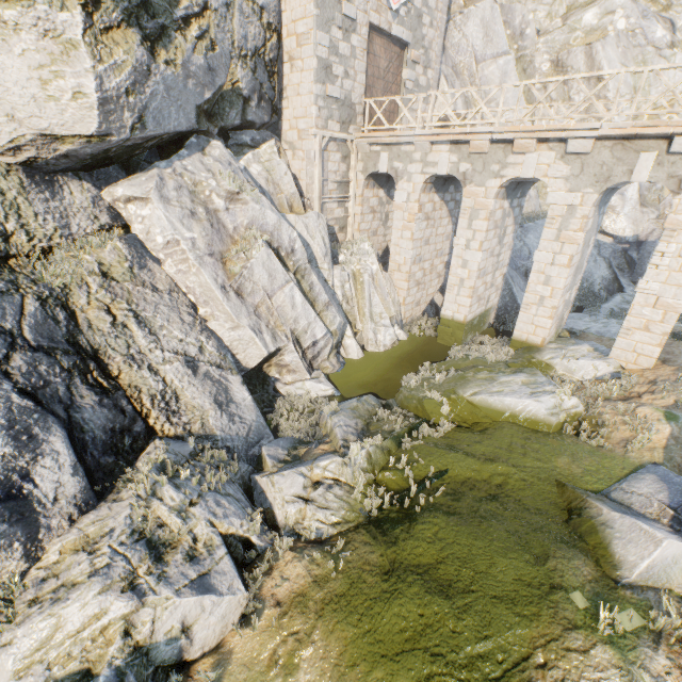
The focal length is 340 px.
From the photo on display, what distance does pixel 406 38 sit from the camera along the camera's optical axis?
15.4 m

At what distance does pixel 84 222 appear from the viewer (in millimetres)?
8508

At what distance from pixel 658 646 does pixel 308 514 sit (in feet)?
18.6

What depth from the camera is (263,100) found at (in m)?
13.0

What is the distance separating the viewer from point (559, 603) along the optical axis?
5.02 meters

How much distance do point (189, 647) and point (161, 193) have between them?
10062 mm

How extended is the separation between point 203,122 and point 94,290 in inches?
248

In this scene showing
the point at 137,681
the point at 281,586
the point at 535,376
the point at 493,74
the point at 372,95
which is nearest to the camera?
the point at 137,681

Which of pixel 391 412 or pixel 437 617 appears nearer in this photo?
pixel 437 617

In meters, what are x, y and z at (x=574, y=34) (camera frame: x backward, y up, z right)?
(-21.80, 19.58, 14.95)

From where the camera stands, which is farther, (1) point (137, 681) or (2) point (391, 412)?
(2) point (391, 412)

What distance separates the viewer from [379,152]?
14.6m

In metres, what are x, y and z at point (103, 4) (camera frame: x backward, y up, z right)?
(-7.57, 7.47, -5.27)

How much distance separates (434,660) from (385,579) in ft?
4.13

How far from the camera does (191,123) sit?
33.2 feet

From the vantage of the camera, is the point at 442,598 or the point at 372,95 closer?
the point at 442,598

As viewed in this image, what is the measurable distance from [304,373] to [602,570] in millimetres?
8860

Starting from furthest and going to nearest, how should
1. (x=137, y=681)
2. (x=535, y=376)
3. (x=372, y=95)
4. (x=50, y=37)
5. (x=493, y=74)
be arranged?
1. (x=493, y=74)
2. (x=372, y=95)
3. (x=535, y=376)
4. (x=50, y=37)
5. (x=137, y=681)

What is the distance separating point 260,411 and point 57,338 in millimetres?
5451

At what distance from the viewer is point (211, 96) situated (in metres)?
10.7

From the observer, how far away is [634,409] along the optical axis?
8992 millimetres

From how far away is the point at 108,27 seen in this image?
7773mm

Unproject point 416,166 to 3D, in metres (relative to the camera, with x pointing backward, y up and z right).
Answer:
(-13.71, 7.01, 3.02)
